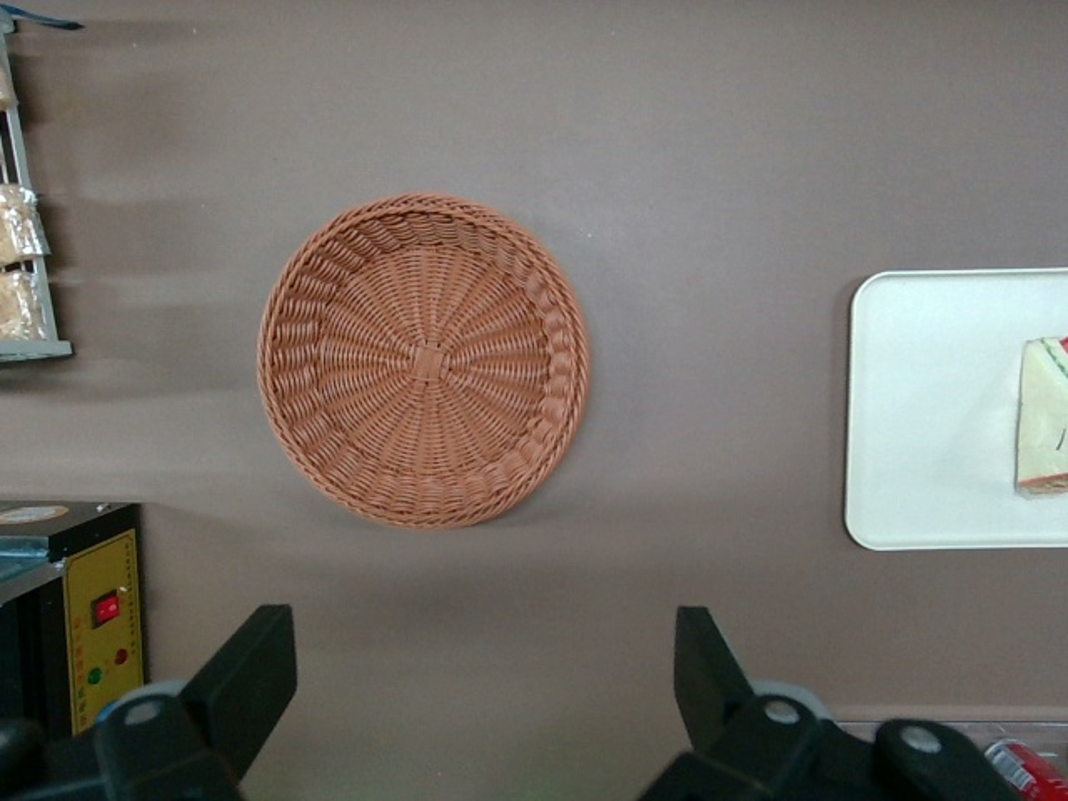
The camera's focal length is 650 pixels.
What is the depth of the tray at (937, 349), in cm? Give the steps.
Real span ≈ 26.2 cm
Edges: (956, 272), (956, 546)
Span in pixels = 546 - 272 = 274 px
Distance = focal length · real span / span in pixels = 650 · 26.2 / 274 = 62.2 cm
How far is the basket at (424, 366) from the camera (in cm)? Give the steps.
Real span ≈ 28.8 cm
Edges: (281, 278), (566, 444)
Span in pixels = √((566 - 281)² + (444 - 278)²) = 330 px
Distance = focal length · real span / span in pixels = 650 · 28.8 / 330 = 56.7 cm
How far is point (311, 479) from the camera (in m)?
0.58
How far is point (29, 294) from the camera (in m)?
0.59
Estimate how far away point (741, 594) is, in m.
0.64
